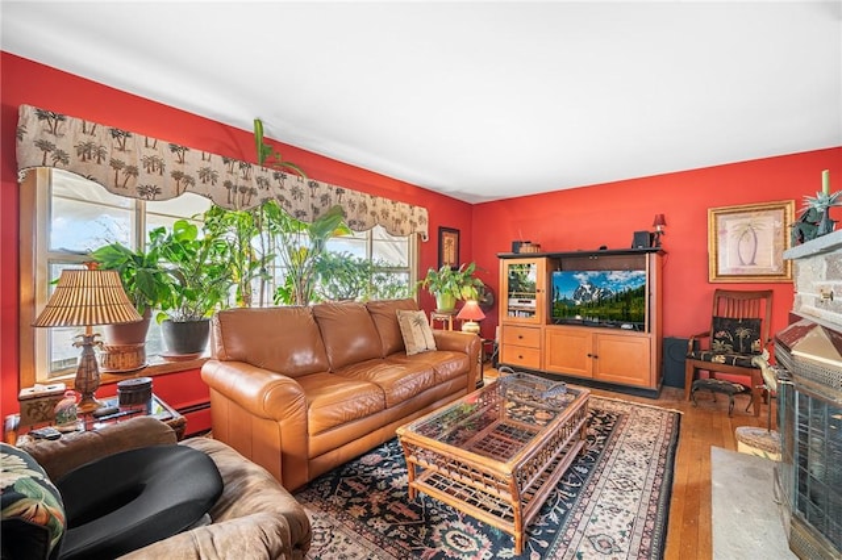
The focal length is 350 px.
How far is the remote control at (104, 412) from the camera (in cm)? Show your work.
Opposite edges: (92, 415), (119, 407)
True size across the line of sight ≈ 14.0 cm
Size in the image = √((119 - 92)² + (415 - 407)²) = 28 px
Distance = focal length · true size / size in the image = 350 · 14.0 / 28 = 175.0 cm
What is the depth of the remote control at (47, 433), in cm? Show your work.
Opposite edges: (28, 433), (62, 433)
True size across the line of sight ≈ 14.5 cm
Size in the image = 62 - 28 = 34 px
Distance = focal length · true size / size in the image = 350 · 14.5 / 34 = 149.3 cm
